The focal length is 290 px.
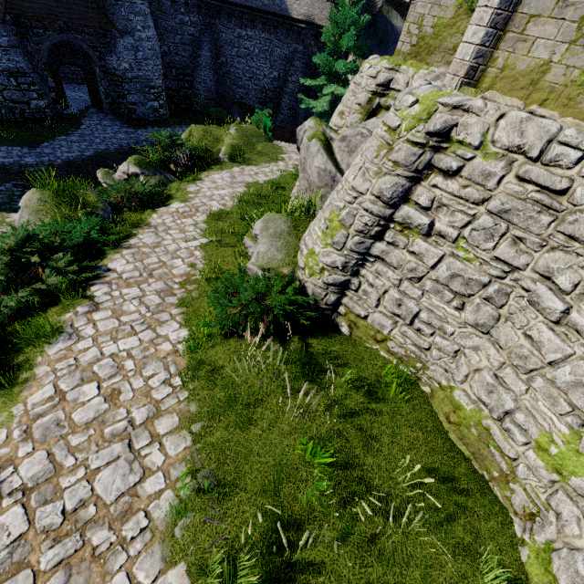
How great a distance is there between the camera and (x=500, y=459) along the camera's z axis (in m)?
4.42

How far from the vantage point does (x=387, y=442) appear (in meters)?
4.71

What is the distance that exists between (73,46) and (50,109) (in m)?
4.58

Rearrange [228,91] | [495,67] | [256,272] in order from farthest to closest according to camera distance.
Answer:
[228,91] → [256,272] → [495,67]

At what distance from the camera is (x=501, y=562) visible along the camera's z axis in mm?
3818

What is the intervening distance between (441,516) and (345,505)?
4.55 ft

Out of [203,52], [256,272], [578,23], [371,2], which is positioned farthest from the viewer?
[203,52]

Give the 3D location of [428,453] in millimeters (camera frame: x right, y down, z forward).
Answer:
(2195, 2607, 4699)

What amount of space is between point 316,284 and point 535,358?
3.79 metres

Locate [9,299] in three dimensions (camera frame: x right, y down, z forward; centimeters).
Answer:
(-533, 15, 551)

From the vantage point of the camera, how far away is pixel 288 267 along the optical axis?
6.61 meters

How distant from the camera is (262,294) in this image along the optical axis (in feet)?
19.3

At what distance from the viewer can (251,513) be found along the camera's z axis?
3.71 meters

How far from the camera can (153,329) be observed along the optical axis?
5629 mm

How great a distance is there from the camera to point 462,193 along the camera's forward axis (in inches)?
174

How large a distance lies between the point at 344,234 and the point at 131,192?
823cm

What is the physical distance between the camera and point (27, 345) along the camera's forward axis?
16.5ft

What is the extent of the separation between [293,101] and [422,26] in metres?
20.7

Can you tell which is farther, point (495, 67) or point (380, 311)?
point (380, 311)

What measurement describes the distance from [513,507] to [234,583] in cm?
397

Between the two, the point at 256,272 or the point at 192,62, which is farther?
the point at 192,62

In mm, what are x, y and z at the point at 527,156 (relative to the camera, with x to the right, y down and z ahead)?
(3138, -1803, 3885)

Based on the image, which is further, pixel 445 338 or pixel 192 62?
pixel 192 62
